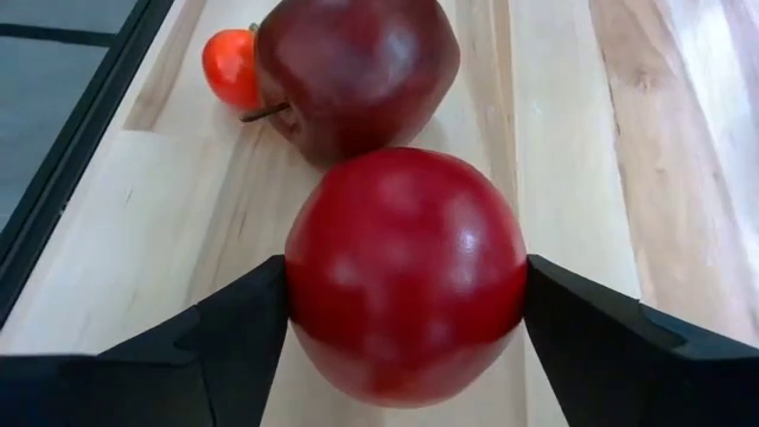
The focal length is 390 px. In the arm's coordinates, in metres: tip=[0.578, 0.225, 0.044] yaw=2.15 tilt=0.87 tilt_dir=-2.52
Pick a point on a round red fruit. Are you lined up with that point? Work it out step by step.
Round red fruit: pixel (403, 273)
Spot straight below the gripper: (414, 276)
Gap right in the image ≈ -0.004 m
Gap up in the image ≈ -0.008 m
Image right, in the arm's axes = (cos(yaw), sin(yaw)) = (cos(2.15), sin(2.15)) = (-0.547, 0.837)
Image up, in the arm's axes = (-sin(yaw), cos(yaw)) = (-0.837, -0.547)
Move = gap right × image right + gap up × image up = -0.004 × (-0.547, 0.837) + (-0.008) × (-0.837, -0.547) = (0.009, 0.001) m
Target = tip + move = (0.578, 0.225) + (0.009, 0.001) = (0.587, 0.226) m
Length of the move = √(0.009² + 0.001²) = 0.009 m
Lined up (within 0.02 m)? 0.009 < 0.02, so yes
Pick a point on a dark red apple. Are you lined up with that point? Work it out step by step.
Dark red apple: pixel (357, 71)
Spot straight below the gripper: (414, 276)
Gap right in the image ≈ -0.016 m
Gap up in the image ≈ 0.059 m
Image right, in the arm's axes = (cos(yaw), sin(yaw)) = (cos(2.15), sin(2.15)) = (-0.547, 0.837)
Image up, in the arm's axes = (-sin(yaw), cos(yaw)) = (-0.837, -0.547)
Move = gap right × image right + gap up × image up = -0.016 × (-0.547, 0.837) + 0.059 × (-0.837, -0.547) = (-0.041, -0.046) m
Target = tip + move = (0.578, 0.225) + (-0.041, -0.046) = (0.537, 0.179) m
Length of the move = √((-0.041)² + (-0.046)²) = 0.062 m
Lined up (within 0.02 m)? 0.062 ≥ 0.02, so no
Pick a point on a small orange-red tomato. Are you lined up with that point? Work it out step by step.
Small orange-red tomato: pixel (228, 64)
Spot straight below the gripper: (414, 276)
Gap right in the image ≈ -0.072 m
Gap up in the image ≈ 0.091 m
Image right, in the arm's axes = (cos(yaw), sin(yaw)) = (cos(2.15), sin(2.15)) = (-0.547, 0.837)
Image up, in the arm's axes = (-sin(yaw), cos(yaw)) = (-0.837, -0.547)
Move = gap right × image right + gap up × image up = -0.072 × (-0.547, 0.837) + 0.091 × (-0.837, -0.547) = (-0.037, -0.110) m
Target = tip + move = (0.578, 0.225) + (-0.037, -0.110) = (0.541, 0.115) m
Length of the move = √((-0.037)² + (-0.110)²) = 0.116 m
Lined up (within 0.02 m)? 0.116 ≥ 0.02, so no
